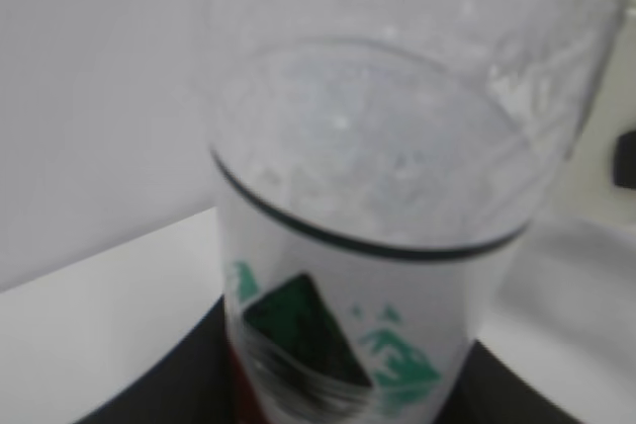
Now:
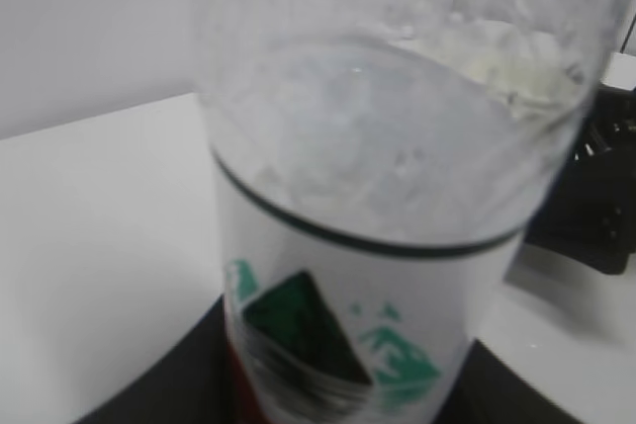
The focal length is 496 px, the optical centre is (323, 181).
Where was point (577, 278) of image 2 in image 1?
out of view
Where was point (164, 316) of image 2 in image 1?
hidden
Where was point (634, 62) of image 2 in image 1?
out of view
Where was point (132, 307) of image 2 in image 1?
hidden
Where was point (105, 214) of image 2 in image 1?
hidden
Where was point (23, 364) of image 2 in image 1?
out of view
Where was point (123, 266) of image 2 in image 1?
hidden
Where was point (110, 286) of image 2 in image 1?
hidden
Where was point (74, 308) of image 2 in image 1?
hidden
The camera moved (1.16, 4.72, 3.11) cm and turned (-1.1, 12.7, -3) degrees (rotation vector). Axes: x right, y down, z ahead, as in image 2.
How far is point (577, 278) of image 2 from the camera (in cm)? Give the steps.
Same point in image 1: out of view, so can't triangulate
Depth ≈ 23.9 cm
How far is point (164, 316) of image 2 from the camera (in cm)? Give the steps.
Same point in image 1: hidden, so can't triangulate
Depth ≈ 19.7 cm
